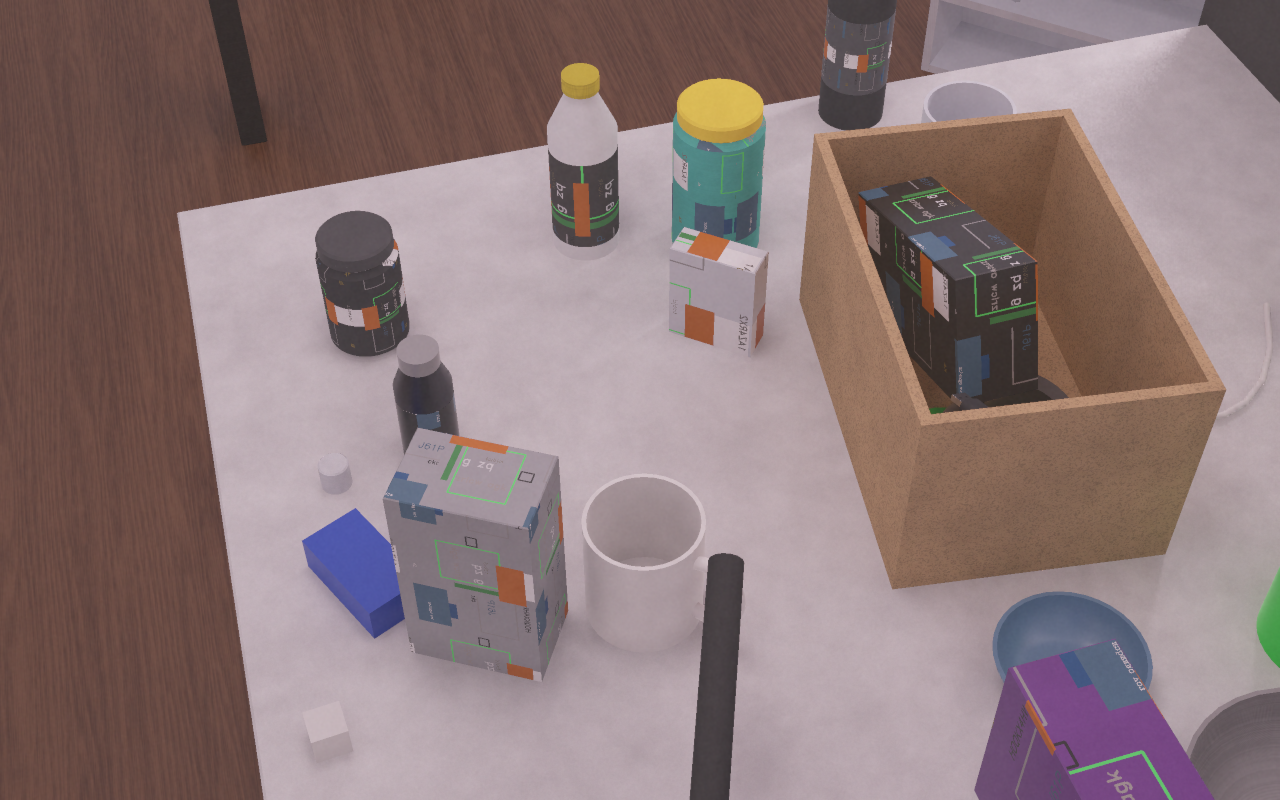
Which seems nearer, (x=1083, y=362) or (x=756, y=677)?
(x=756, y=677)

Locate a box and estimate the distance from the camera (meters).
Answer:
[954,289], 1.078 meters

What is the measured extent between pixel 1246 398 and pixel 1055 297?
0.164m

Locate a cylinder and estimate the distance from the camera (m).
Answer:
[334, 473], 1.186 m

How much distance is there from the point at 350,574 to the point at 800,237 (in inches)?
20.06

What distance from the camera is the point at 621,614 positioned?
1.078 m

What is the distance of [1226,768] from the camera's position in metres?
1.021

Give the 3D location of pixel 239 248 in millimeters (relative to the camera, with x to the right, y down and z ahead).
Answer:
(-342, -129, 1391)

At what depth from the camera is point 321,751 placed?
104.1cm

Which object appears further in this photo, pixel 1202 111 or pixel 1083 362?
pixel 1202 111

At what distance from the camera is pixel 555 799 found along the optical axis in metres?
1.029

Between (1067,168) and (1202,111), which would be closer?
(1067,168)

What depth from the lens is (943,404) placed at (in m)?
1.258

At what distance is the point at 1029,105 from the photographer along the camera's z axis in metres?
1.524

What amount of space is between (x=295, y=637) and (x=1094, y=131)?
86.1cm

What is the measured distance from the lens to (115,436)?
248.8 centimetres

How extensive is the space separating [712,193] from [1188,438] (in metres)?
0.429

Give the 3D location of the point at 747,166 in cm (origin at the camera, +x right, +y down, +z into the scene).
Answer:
(8.5, -18.6, 129.4)

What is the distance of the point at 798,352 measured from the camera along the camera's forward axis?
51.24 inches
